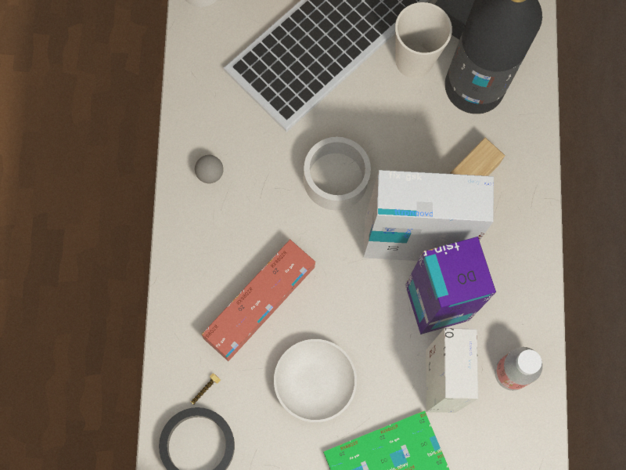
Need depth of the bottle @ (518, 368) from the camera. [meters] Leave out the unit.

1.40

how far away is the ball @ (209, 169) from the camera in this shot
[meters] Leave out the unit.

1.52

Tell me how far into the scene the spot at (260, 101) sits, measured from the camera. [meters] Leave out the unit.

1.57

